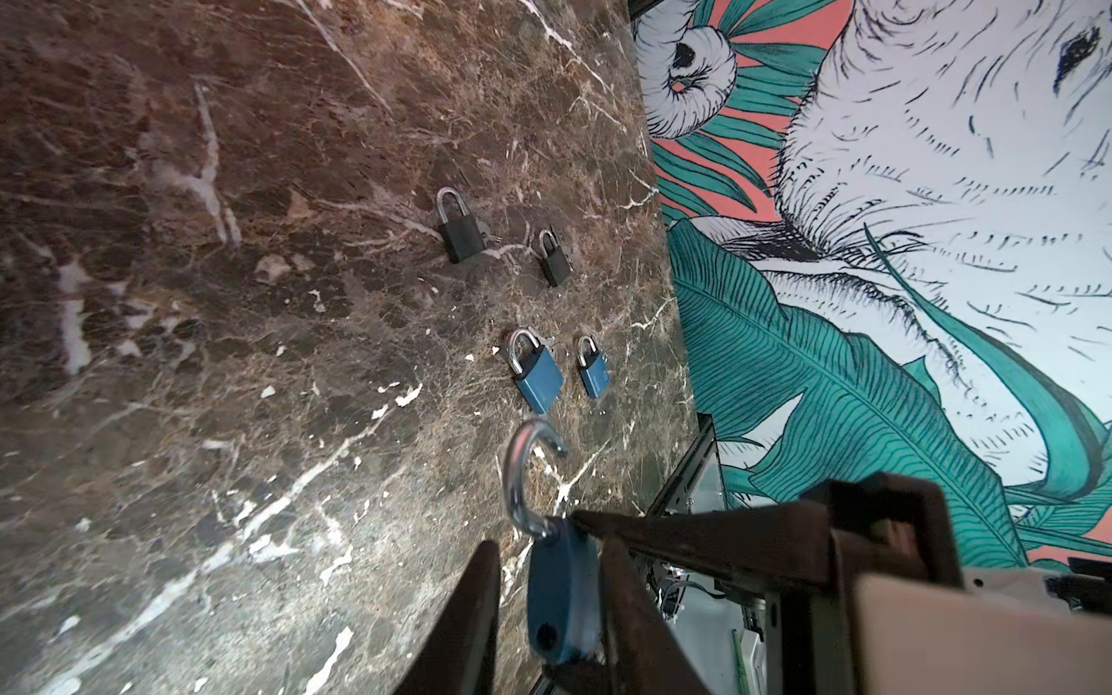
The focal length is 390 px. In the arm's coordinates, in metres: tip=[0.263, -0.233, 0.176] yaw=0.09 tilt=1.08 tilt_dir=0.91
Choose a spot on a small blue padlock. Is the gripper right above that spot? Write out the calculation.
Small blue padlock: at (538, 377)
Where the gripper would land: (277, 497)
Offset right in the picture ≈ 0.182 m
Offset up in the picture ≈ 0.073 m
Picture right, in the arm's axes = (cos(yaw), sin(yaw)) = (cos(0.09), sin(0.09)) = (0.996, 0.090)
Picture up, in the arm's axes = (-sin(yaw), cos(yaw)) = (-0.090, 0.996)
Move = offset right × picture right + offset up × picture up = 0.182 × (0.996, 0.090) + 0.073 × (-0.090, 0.996) = (0.175, 0.089) m
Goal = tip + move = (0.263, -0.233) + (0.175, 0.089) = (0.438, -0.144) m
Distance to move = √(0.175² + 0.089²) = 0.196 m
Lined up (within 0.02 m)? 0.196 ≥ 0.02, so no
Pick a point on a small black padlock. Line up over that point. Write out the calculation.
Small black padlock: at (461, 233)
Where the gripper would land: (277, 497)
Offset right in the picture ≈ 0.093 m
Offset up in the picture ≈ 0.165 m
Picture right, in the arm's axes = (cos(yaw), sin(yaw)) = (cos(0.09), sin(0.09)) = (0.996, 0.090)
Picture up, in the arm's axes = (-sin(yaw), cos(yaw)) = (-0.090, 0.996)
Move = offset right × picture right + offset up × picture up = 0.093 × (0.996, 0.090) + 0.165 × (-0.090, 0.996) = (0.078, 0.173) m
Goal = tip + move = (0.263, -0.233) + (0.078, 0.173) = (0.341, -0.060) m
Distance to move = √(0.078² + 0.173²) = 0.190 m
Lined up to begin with (within 0.02 m)? 0.190 ≥ 0.02, so no
